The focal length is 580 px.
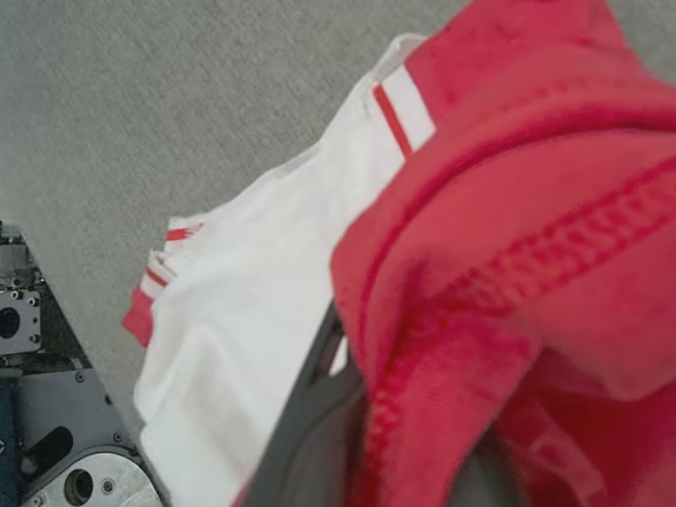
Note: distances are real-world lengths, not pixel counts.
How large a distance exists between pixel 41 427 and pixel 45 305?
0.11 meters

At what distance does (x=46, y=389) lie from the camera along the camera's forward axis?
20.58 inches

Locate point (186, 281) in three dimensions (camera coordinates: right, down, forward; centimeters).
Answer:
(-4.8, 0.9, 18.5)

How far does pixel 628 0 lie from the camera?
16.1cm

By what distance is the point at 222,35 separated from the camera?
207mm

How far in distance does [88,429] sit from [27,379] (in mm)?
83

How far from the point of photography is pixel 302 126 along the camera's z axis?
0.19 metres

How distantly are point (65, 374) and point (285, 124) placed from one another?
419 mm

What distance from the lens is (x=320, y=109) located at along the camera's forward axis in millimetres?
190

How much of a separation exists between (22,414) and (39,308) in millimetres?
106

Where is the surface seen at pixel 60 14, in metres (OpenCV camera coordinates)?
(-0.111, -0.096, 0.240)

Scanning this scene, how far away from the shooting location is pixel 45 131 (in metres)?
0.24

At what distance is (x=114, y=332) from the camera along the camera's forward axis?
217 millimetres

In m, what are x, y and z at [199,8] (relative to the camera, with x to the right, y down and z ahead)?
(-0.050, -0.088, 0.213)

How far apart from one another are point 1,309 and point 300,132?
44.0cm

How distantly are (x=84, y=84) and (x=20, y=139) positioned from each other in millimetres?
40

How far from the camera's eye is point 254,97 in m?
0.20

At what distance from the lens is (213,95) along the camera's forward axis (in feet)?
0.68
